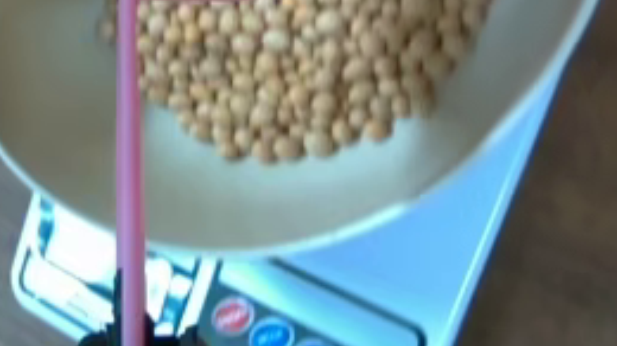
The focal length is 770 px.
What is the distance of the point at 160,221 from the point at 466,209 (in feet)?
0.303

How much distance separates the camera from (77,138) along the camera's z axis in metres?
0.210

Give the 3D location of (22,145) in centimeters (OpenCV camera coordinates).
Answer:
(-7.4, -0.7, 19.2)

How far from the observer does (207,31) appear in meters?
0.222

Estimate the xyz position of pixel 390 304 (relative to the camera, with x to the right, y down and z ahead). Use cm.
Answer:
(2.2, 3.8, 24.0)

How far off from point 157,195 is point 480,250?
93 millimetres

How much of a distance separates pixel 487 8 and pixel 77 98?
118mm

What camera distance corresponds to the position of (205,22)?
0.222 meters

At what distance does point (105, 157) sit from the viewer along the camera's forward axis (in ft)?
0.695

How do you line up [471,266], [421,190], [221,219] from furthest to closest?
[471,266] → [221,219] → [421,190]

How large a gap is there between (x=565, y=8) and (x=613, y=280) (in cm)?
10.9

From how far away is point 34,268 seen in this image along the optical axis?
28.1 cm

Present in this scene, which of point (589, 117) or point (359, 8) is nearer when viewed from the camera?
point (359, 8)

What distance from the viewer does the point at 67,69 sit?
22.6 cm

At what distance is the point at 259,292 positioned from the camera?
0.252m

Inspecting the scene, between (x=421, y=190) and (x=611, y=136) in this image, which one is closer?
(x=421, y=190)

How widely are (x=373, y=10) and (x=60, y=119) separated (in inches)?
3.65

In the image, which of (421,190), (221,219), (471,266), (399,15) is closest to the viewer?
(421,190)

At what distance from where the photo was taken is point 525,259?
0.824ft

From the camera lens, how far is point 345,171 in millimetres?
215

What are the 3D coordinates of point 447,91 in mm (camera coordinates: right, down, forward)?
(35, -22, 214)

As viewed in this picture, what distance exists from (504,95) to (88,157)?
0.107 metres

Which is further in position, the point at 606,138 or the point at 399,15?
the point at 606,138
